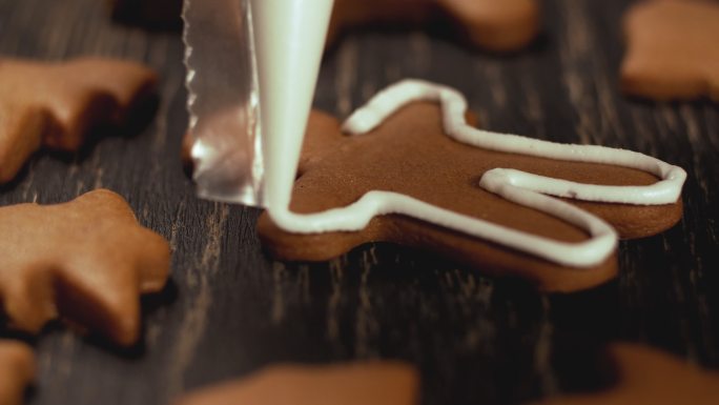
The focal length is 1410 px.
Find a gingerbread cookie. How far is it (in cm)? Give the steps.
Pixel: (469, 194)
Edge pixels: (299, 178), (680, 213)
Apparent size = sqrt((680 - 299)**2 + (213 - 178)**2) = 383 px
True size ~ 7.2 cm
Distance = focal length * true size / apparent size = 1410 * 7.2 / 383 = 26.5 cm
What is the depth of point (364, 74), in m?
0.333
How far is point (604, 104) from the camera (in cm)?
32.0
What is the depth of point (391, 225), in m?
0.264
